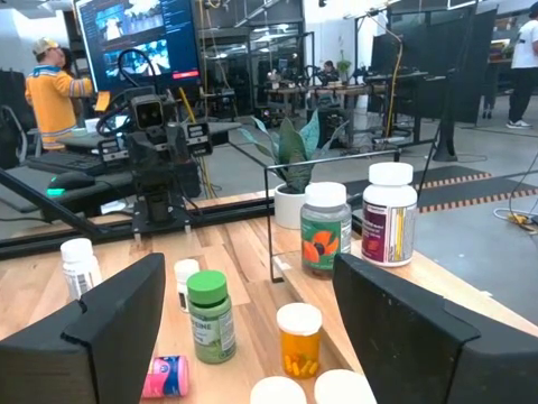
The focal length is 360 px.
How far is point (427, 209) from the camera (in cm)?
275.1
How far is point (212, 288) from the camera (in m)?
0.382
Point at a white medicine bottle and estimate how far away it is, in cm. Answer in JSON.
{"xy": [81, 265], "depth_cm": 52.6}
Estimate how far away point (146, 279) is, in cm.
8.5
